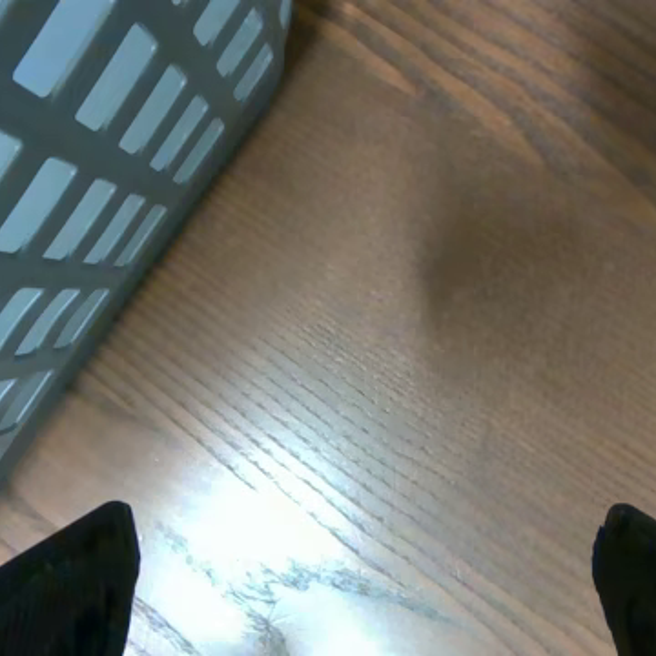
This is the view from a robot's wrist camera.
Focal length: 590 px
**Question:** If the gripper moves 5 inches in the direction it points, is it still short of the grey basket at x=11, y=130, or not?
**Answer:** no

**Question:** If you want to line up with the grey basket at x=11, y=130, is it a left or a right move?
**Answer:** left

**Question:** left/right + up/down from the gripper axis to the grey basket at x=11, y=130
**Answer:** left: 2.8 inches; up: 2.2 inches

